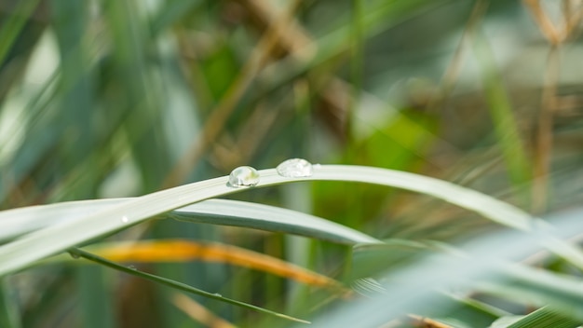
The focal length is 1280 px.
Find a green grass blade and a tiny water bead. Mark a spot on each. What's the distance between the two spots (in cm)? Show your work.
Green grass blade: pixel (175, 284), depth: about 14.8 cm
Tiny water bead: pixel (295, 168), depth: about 16.1 cm
Offset in the image plane: about 1.9 cm
Depth offset = 16.1 - 14.8 = 1.3 cm
Total distance = sqrt(offset in the image plane^2 + depth offset^2) = sqrt(1.9^2 + 1.3^2) = 2.3 cm
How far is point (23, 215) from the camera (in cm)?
14.4
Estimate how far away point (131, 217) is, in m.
0.14
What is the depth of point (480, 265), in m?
0.14
